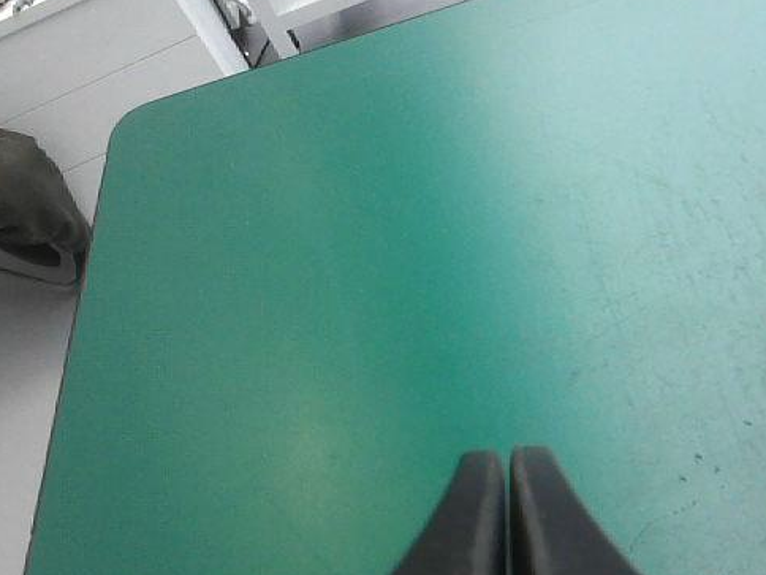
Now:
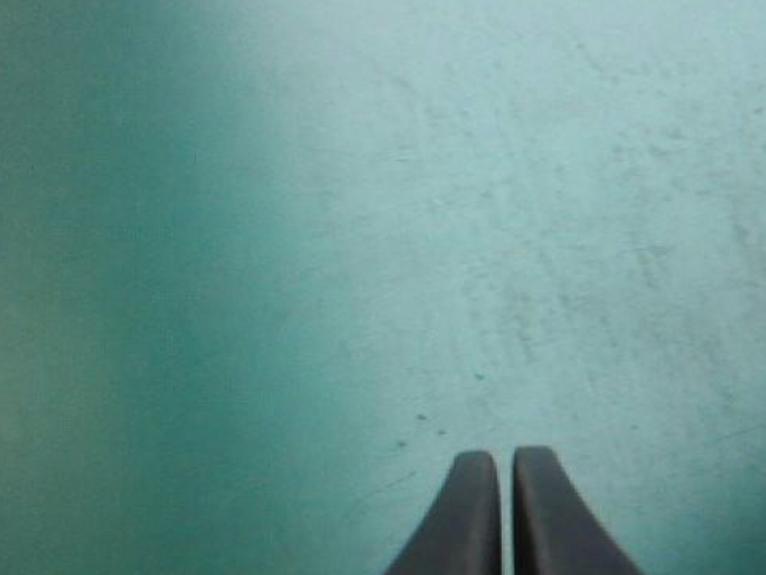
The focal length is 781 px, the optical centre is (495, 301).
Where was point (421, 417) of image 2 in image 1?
[698, 456]
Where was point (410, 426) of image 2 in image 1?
[689, 464]
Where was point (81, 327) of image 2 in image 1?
[424, 387]
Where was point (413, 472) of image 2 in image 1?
[694, 503]
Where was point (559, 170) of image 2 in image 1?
out of view
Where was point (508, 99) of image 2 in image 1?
[755, 185]
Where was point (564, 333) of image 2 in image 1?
out of view
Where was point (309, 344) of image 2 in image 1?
[596, 397]
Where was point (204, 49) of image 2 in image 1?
[500, 174]
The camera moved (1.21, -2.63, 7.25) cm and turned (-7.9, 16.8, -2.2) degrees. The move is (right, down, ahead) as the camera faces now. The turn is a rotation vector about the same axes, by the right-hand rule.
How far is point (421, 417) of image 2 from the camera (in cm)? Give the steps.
Same point in image 1: (698, 456)
Lens distortion: small
Without the rotation = (698, 456) rotated by (7.9, -16.8, 2.2) degrees = (459, 346)
Shift in y = 346 - 417 = -71 px
Pixels from centre = 346 - 301 = 45 px
Depth = (focal length × move down - pixels from centre × move ahead) / shift = (781 × (-2.63) - 45 × 7.25) / (-71) = (-2054.03 - 326.25) / (-71) = -2380.28 / (-71) = 33.5 cm
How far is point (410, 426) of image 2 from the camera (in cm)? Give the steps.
Same point in image 1: (689, 464)
Lens distortion: small
Without the rotation = (689, 464) rotated by (7.9, -16.8, 2.2) degrees = (450, 353)
Shift in y = 353 - 426 = -73 px
Pixels from centre = 353 - 301 = 52 px
Depth = (focal length × move down - pixels from centre × move ahead) / shift = (781 × (-2.63) - 52 × 7.25) / (-73) = (-2054.03 - 377) / (-73) = -2431.03 / (-73) = 33.3 cm
